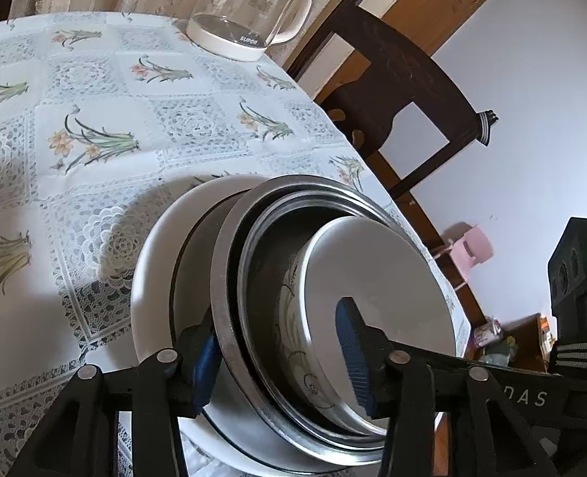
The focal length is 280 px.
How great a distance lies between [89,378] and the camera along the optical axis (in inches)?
2.32

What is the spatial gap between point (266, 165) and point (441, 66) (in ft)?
6.799

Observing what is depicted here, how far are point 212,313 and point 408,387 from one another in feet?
0.241

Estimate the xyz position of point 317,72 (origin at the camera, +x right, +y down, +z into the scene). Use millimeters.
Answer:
(105, -671, 986)

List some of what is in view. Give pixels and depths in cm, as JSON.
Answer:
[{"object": "white plate", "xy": [153, 267], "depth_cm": 12.4}, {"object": "steel pan", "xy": [230, 240], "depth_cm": 11.1}, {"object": "flowery tablecloth", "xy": [54, 128], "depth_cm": 15.2}, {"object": "shelf clutter", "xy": [502, 340], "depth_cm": 175.3}]

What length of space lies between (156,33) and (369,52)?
406mm

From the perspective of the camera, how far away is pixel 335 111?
55.4 centimetres

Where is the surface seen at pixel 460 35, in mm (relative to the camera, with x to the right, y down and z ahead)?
(1254, -1464, 1352)

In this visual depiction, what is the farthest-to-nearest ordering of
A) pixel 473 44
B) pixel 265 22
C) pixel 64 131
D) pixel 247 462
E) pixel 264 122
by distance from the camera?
pixel 473 44
pixel 265 22
pixel 264 122
pixel 64 131
pixel 247 462

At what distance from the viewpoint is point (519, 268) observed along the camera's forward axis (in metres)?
1.568

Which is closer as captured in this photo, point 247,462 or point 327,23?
point 247,462

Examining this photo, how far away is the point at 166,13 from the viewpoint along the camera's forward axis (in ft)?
1.695

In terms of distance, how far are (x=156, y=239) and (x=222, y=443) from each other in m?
0.105

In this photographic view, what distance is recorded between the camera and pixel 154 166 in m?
0.196

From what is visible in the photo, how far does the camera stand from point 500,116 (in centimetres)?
140.4

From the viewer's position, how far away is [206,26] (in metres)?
0.328

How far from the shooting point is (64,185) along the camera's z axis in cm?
14.2

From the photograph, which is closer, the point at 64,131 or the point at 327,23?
the point at 64,131
